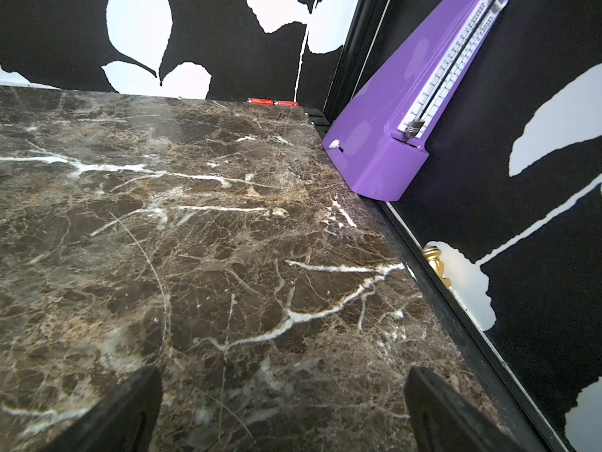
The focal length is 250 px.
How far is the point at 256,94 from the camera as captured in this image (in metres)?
0.389

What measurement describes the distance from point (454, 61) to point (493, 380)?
268mm

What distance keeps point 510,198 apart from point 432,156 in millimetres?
86

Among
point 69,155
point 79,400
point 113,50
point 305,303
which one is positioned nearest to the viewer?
point 79,400

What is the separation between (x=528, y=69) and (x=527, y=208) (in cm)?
11.5

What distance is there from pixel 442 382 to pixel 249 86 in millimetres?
401

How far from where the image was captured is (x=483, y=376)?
196 millimetres

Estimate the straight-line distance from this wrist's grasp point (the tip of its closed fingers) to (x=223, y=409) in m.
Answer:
0.070

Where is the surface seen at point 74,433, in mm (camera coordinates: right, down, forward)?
(-56, 48, 57)

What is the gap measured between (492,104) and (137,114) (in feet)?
1.264

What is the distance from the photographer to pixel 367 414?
0.155 meters

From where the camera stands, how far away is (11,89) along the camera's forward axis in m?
0.265

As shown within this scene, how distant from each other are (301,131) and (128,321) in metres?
0.293

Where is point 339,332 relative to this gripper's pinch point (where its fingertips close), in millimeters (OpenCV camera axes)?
(34, 19, 89)

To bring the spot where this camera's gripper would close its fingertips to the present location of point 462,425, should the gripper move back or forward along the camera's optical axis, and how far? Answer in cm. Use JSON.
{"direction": "back", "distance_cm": 2.5}

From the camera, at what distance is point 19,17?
25.7 centimetres

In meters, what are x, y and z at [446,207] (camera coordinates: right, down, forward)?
(0.167, -0.020, 0.311)

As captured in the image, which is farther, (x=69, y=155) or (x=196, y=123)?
(x=196, y=123)

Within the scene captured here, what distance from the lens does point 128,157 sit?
24.0 cm

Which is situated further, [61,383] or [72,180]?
[72,180]

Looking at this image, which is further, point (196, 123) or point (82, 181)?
point (196, 123)

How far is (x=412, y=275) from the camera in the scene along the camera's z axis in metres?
0.237

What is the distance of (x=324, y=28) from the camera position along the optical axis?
0.356m

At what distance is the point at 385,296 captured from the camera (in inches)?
8.39

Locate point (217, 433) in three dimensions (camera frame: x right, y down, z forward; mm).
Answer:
(-45, 103, 129)

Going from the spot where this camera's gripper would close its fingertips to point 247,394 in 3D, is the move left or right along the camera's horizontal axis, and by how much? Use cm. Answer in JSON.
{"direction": "left", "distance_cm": 2.4}

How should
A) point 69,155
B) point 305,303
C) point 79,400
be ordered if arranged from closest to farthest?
point 79,400 → point 305,303 → point 69,155
